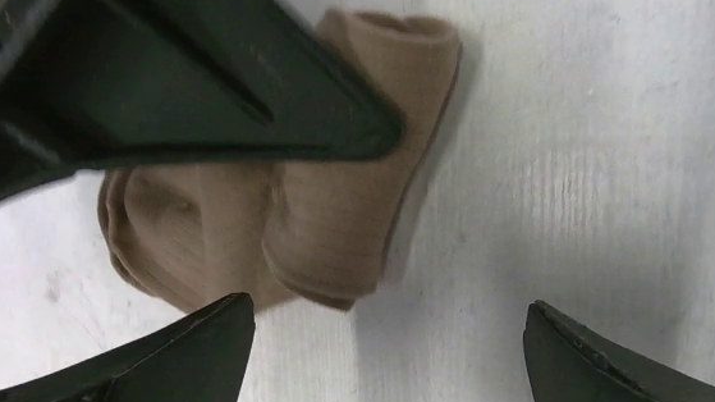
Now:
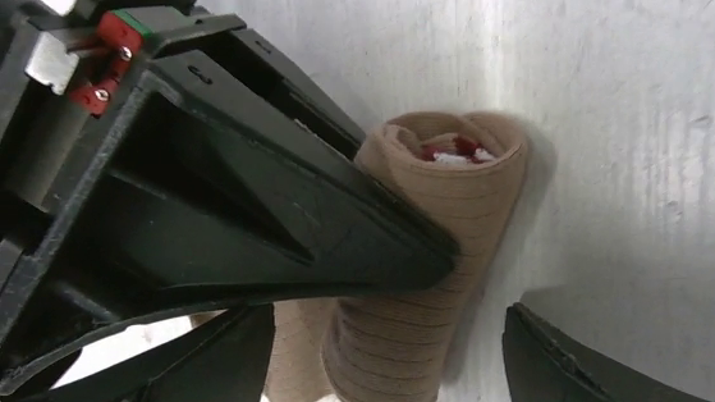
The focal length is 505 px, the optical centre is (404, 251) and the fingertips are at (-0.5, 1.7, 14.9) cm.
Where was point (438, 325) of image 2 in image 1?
[383, 202]
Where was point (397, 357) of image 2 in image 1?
[344, 232]
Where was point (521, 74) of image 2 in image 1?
out of view
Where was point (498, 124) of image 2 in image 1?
[436, 24]
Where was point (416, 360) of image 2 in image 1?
[362, 235]
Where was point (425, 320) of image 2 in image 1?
[372, 195]
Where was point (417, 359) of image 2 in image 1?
[363, 234]
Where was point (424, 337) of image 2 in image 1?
[370, 212]
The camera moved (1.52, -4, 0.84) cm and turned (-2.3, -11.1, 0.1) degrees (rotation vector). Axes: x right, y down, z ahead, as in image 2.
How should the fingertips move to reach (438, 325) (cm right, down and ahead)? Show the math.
In image 1: (383, 202)
Lens distortion: small
Corrected for the turn = (383, 202) rotated by (2.3, 11.1, -0.1) degrees = (481, 181)
Parallax in y = 181 - 325 = -144 px
Pixels from centre = 181 - 251 = -70 px
Depth = (focal length * move down - pixels from centre * move ahead) / parallax = (505 * (-4) - (-70) * 0.84) / (-144) = (-2020 - (-58.8)) / (-144) = -1961.2 / (-144) = 13.6 cm
Right of the camera = (x - centre x) * depth / focal length = (438 - 404) * 13.6 / 505 = 0.9 cm
Down from the camera = (y - centre y) * depth / focal length = (325 - 251) * 13.6 / 505 = 2.0 cm
Offset = (right, down, depth) - fingertips = (0.9, 2.0, 13.6) - (-0.5, 1.7, 14.9) = (1.4, 0.3, -1.3) cm
Would the fingertips close on that exact spot? yes
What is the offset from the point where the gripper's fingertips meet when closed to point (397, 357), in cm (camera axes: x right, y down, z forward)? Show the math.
In image 1: (344, 232)
Lens distortion: small
Corrected for the turn = (344, 232) rotated by (2.3, 11.1, -0.1) degrees = (442, 212)
Parallax in y = 212 - 357 = -145 px
Pixels from centre = 212 - 251 = -39 px
Depth = (focal length * move down - pixels from centre * move ahead) / parallax = (505 * (-4) - (-39) * 0.84) / (-145) = (-2020 - (-32.76)) / (-145) = -1987.24 / (-145) = 13.7 cm
Right of the camera = (x - centre x) * depth / focal length = (397 - 404) * 13.7 / 505 = -0.2 cm
Down from the camera = (y - centre y) * depth / focal length = (357 - 251) * 13.7 / 505 = 2.9 cm
Offset = (right, down, depth) - fingertips = (-0.2, 2.9, 13.7) - (-0.5, 1.7, 14.9) = (0.3, 1.2, -1.2) cm
Would the fingertips close on that exact spot? yes
